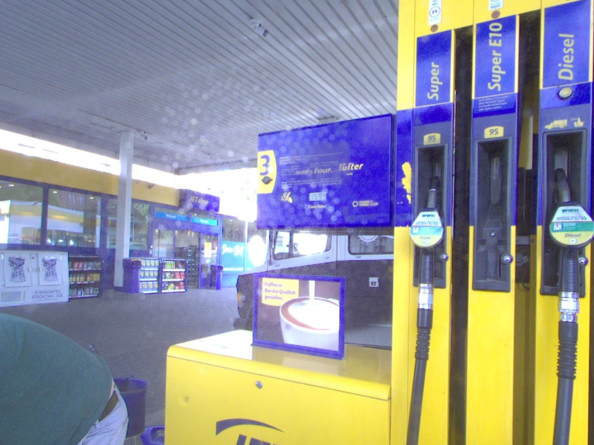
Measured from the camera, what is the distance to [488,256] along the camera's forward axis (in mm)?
1241

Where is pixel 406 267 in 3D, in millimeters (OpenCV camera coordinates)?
(386, 153, 1557)

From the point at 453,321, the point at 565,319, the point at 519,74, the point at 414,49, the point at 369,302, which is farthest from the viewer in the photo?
the point at 369,302

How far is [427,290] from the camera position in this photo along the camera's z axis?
517 centimetres

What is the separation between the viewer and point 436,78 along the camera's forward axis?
1214 mm

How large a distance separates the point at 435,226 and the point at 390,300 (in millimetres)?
4328

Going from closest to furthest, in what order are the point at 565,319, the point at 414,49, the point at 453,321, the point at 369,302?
the point at 414,49 < the point at 565,319 < the point at 453,321 < the point at 369,302

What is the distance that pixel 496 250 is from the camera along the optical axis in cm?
123

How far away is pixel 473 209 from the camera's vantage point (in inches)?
55.4

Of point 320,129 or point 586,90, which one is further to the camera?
point 320,129

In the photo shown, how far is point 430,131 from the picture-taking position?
1193 mm

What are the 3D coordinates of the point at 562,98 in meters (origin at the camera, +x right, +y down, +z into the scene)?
(0.72, -0.32, 1.28)

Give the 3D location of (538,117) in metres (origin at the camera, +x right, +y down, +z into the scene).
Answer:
(0.59, -0.24, 1.15)

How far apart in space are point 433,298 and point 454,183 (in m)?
3.98

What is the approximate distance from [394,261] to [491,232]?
0.28 metres

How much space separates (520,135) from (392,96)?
13.5 inches

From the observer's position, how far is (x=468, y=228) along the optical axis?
1307mm

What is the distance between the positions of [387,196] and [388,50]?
377 mm

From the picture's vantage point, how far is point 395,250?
1.40m

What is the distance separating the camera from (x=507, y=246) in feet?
3.96

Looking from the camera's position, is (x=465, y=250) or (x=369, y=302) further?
(x=369, y=302)

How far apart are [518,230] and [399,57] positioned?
58cm
